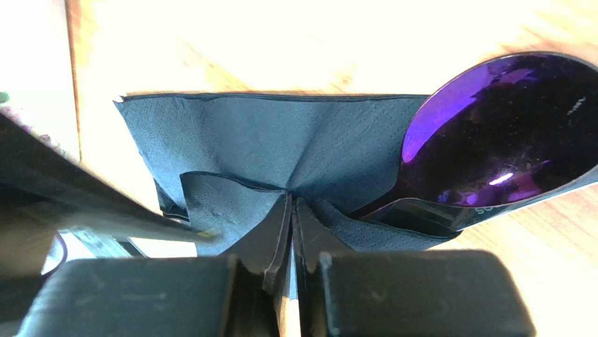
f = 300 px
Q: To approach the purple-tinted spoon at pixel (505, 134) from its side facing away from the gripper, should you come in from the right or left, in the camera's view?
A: right
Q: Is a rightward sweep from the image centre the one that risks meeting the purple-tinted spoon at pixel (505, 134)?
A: yes
